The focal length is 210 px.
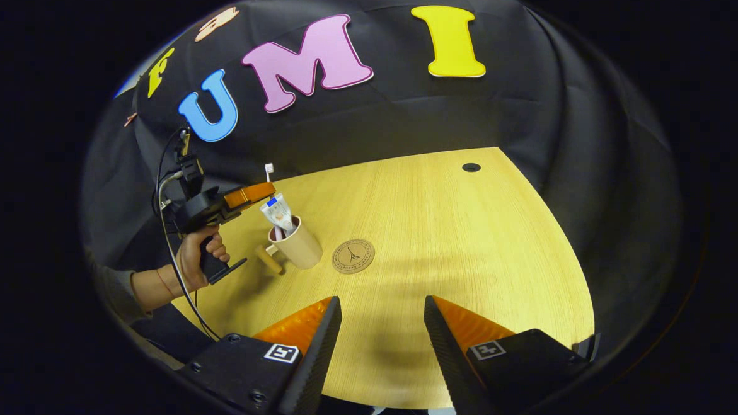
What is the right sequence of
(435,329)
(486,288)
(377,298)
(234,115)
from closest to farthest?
(435,329)
(486,288)
(377,298)
(234,115)

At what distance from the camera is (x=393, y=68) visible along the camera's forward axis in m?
0.42

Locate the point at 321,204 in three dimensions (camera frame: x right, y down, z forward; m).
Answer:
(-0.139, -0.009, 0.575)

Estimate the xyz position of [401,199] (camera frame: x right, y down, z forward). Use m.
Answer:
(0.078, -0.022, 0.476)

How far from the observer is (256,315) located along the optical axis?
0.998 ft

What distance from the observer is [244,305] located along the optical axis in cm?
33.2

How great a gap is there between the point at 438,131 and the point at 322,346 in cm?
64.3

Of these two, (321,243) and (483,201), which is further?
(321,243)

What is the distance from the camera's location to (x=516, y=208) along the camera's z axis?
1.069ft

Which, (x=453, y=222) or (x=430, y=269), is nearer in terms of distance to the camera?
(x=430, y=269)

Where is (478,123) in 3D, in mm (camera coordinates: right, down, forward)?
(329, -297, 502)

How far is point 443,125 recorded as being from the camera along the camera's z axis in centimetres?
53.8

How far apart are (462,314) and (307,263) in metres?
0.33

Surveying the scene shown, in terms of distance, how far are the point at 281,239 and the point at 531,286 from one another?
43.5cm

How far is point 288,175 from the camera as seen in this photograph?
81.2cm

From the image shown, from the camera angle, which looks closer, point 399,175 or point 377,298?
point 377,298

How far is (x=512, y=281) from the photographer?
8.64 inches

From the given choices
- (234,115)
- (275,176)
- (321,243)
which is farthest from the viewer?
(275,176)

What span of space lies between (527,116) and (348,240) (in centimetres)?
67.0

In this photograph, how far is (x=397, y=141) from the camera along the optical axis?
0.62m

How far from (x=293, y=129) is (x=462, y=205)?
1.969ft

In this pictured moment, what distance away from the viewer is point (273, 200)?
0.33 metres

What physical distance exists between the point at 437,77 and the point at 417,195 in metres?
0.38
